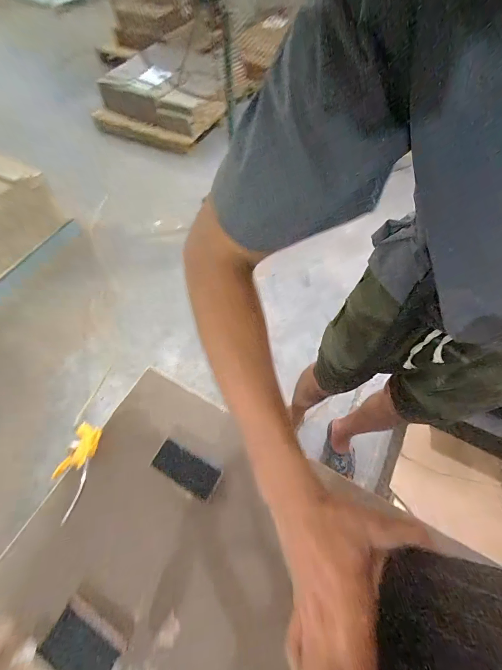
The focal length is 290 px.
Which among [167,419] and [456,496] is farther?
[456,496]

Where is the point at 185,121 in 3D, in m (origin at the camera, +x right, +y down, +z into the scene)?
(-0.486, -1.594, 2.185)

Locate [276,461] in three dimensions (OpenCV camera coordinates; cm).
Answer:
(2.7, 13.1, 30.3)

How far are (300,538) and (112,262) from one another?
6.950 ft

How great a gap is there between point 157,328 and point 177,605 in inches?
52.09

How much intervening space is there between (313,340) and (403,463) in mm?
724

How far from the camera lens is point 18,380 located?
132.1 centimetres

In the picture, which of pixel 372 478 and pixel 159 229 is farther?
pixel 159 229

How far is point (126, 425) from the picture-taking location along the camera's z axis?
1.628 feet

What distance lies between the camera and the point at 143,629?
0.395 metres

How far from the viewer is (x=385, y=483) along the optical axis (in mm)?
1212

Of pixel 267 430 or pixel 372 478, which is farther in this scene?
pixel 372 478

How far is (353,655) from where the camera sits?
0.663 feet

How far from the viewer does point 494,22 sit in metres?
0.184

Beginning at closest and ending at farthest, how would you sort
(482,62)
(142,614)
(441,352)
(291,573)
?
(482,62) < (291,573) < (142,614) < (441,352)

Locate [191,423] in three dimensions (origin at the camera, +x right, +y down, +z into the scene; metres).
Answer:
(-0.105, 0.157, 0.522)

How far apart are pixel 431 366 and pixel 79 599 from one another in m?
0.677

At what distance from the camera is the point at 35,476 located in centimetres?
115.4

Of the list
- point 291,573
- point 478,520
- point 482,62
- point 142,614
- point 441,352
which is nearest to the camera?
point 482,62

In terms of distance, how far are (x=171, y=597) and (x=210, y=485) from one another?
149mm

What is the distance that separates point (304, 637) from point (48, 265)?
82.99 inches

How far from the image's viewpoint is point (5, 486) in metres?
1.173

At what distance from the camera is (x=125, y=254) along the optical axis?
2.033 metres
